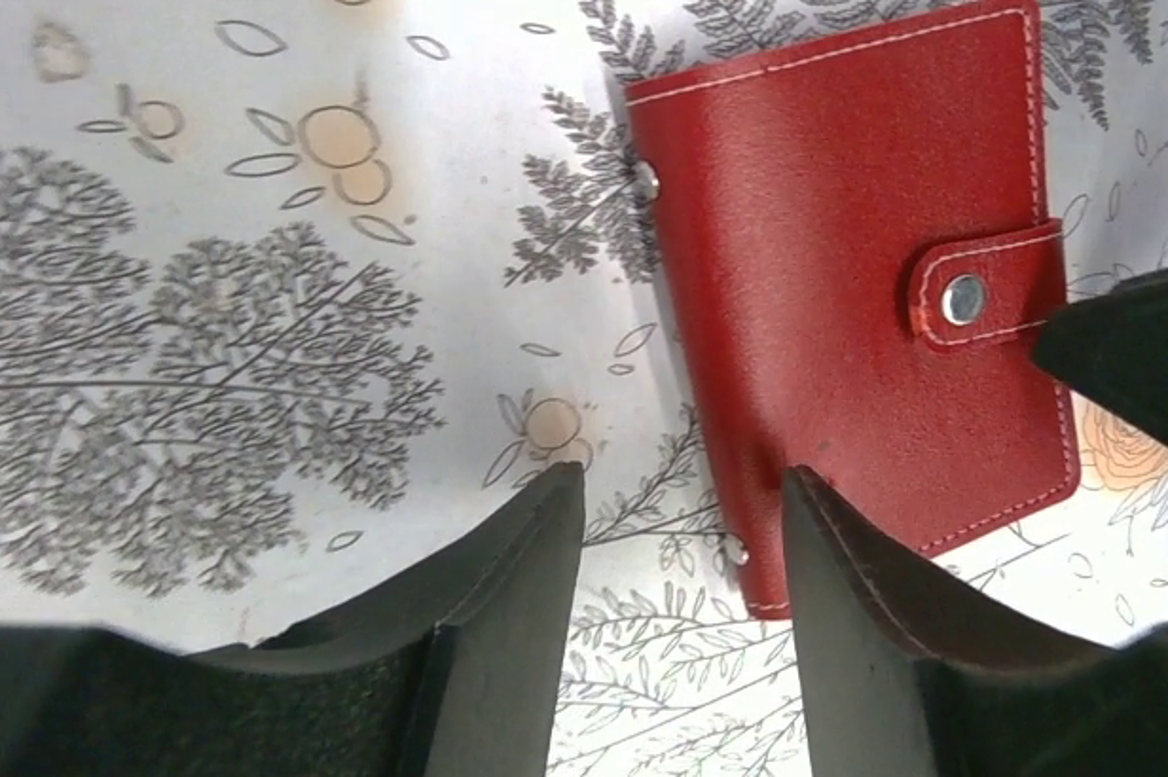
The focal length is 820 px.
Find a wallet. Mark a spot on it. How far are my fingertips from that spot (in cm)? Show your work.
Where the fingertips would meet: at (684, 479), depth ≈ 14.9 cm
Wallet: at (840, 150), depth ≈ 14.0 cm
Ahead = object depth - fingertip depth = 14.0 - 14.9 = -0.9 cm
Right of the fingertips ≈ 2.7 cm
Down from the fingertips ≈ -5.8 cm
Total distance = sqrt(ahead^2 + right^2 + down^2) = sqrt((-0.9)^2 + 2.7^2 + (-5.8)^2) = 6.5 cm
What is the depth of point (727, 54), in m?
0.149
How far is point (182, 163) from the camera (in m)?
0.121
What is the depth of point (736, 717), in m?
0.179
